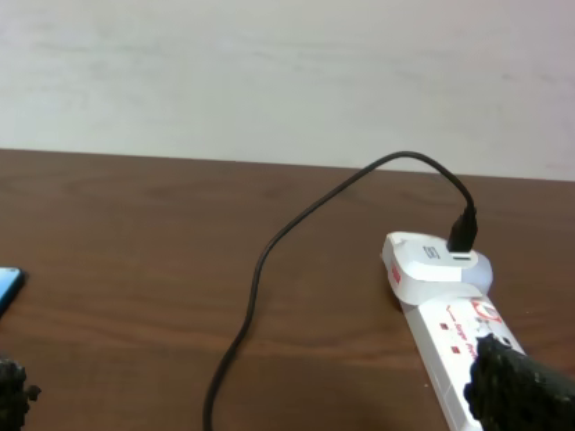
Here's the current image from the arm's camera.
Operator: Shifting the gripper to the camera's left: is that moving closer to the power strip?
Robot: No
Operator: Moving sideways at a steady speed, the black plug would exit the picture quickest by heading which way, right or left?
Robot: Right
